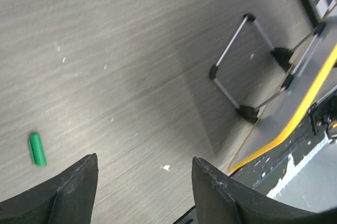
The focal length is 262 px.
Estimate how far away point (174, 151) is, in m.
0.437
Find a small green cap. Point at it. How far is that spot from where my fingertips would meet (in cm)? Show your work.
Where the fingertips would meet: pixel (143, 161), depth ≈ 14.9 cm
Small green cap: pixel (36, 148), depth ≈ 31.5 cm
Ahead = object depth − fingertip depth = 31.5 − 14.9 = 16.6 cm
Right of the fingertips ≈ -13.3 cm
Down from the fingertips ≈ 0.5 cm
Distance = √(ahead² + right² + down²) = √(16.6² + (-13.3)² + 0.5²) = 21.3 cm
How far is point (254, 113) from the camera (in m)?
0.490
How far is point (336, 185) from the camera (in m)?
0.760
